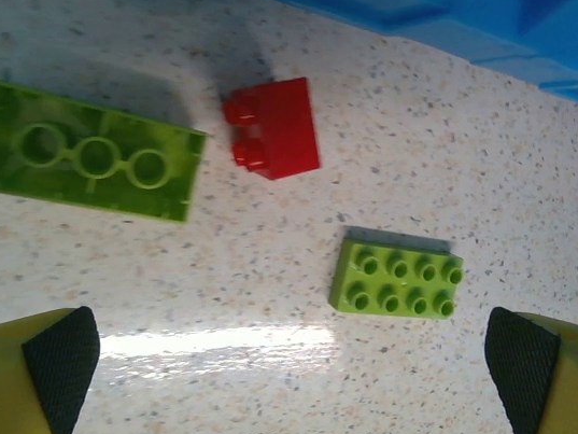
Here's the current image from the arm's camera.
Which one's closer to the fingers, the small red lego at [270, 114] or the lime-green studded plastic brick at [47, 147]?
(A) the lime-green studded plastic brick
(B) the small red lego

(B) the small red lego

